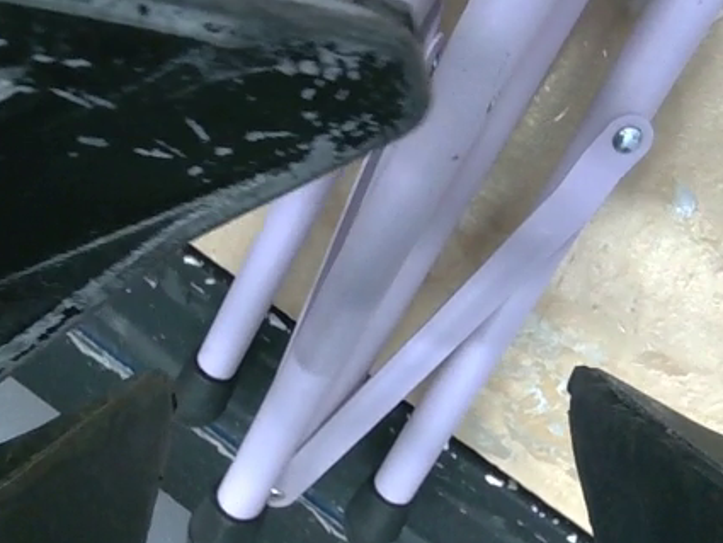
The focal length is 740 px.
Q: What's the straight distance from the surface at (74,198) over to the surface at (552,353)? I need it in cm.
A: 17.6 centimetres.
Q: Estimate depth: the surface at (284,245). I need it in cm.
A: 22.5 centimetres.
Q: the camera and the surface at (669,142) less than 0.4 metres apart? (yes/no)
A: Yes.
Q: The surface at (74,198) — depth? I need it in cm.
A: 6.8 centimetres.
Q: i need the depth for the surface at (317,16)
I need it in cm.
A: 6.2 centimetres.
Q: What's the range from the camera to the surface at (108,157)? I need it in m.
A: 0.065 metres.
